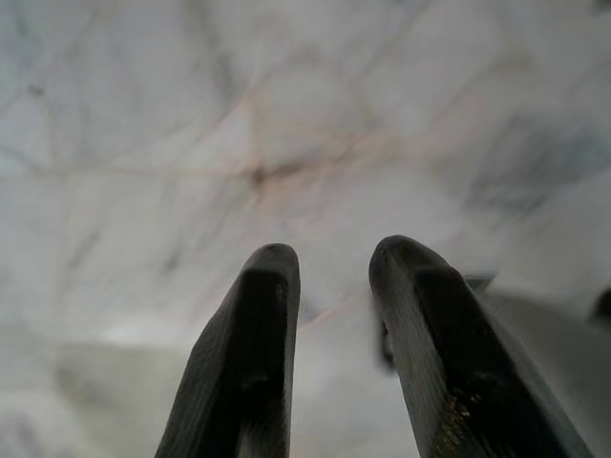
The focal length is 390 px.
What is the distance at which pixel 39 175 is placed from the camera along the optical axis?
0.819 meters

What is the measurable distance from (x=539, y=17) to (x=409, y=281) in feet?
3.138

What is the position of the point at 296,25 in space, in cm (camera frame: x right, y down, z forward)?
(-2.9, -41.0, 77.2)

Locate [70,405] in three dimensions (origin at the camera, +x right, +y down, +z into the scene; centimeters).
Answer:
(-50.4, 36.8, 80.3)

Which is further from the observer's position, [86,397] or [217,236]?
[86,397]

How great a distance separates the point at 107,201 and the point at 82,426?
0.472 m

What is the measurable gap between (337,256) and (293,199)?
0.416 feet

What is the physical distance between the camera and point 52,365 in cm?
80.7

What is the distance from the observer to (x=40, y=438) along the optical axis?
0.809m

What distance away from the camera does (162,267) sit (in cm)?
74.6

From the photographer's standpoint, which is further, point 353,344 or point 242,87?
point 242,87

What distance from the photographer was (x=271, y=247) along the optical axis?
103mm

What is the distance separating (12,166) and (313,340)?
741 mm

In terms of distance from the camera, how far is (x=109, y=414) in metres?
0.791

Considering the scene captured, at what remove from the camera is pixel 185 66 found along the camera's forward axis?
795mm

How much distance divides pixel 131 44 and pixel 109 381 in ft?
2.310

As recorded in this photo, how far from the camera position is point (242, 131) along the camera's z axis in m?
0.739

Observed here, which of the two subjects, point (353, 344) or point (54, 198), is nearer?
point (353, 344)

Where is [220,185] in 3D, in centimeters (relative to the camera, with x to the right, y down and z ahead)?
(-17.2, -8.3, 73.2)

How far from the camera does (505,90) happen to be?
77.7cm

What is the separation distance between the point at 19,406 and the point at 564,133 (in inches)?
49.59
